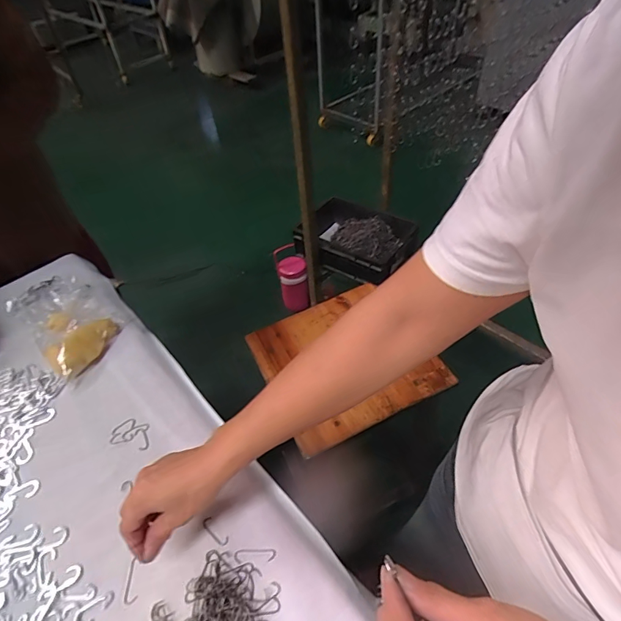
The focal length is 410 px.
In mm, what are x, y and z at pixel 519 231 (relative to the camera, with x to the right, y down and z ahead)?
(121, -46, 240)

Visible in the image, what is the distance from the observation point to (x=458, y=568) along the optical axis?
0.514 metres

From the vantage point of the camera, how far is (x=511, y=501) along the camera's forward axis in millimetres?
340

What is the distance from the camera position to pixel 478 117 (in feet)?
2.962

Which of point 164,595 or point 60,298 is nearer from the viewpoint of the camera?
point 164,595

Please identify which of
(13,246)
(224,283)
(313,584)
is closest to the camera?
(313,584)

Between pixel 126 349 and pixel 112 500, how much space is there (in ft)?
0.729

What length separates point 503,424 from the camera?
0.383 meters

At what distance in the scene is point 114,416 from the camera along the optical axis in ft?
1.781

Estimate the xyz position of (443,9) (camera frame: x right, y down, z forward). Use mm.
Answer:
(267, -605, 829)

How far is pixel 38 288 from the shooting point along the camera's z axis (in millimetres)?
719

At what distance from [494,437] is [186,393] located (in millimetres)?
382

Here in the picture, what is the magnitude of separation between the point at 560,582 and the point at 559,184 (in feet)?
0.958

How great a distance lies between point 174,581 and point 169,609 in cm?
2.3

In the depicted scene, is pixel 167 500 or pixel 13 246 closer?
pixel 167 500

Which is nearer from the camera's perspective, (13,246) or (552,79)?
(552,79)

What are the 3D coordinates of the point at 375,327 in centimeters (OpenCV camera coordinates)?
(5.5, 1.5, 34.7)

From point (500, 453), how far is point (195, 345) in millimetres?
1699

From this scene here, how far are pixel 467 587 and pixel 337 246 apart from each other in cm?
95.0

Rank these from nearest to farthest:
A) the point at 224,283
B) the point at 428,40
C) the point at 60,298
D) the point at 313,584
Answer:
1. the point at 313,584
2. the point at 60,298
3. the point at 428,40
4. the point at 224,283

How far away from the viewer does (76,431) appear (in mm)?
535

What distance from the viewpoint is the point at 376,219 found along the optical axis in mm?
1308

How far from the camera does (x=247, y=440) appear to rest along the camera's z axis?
364 mm
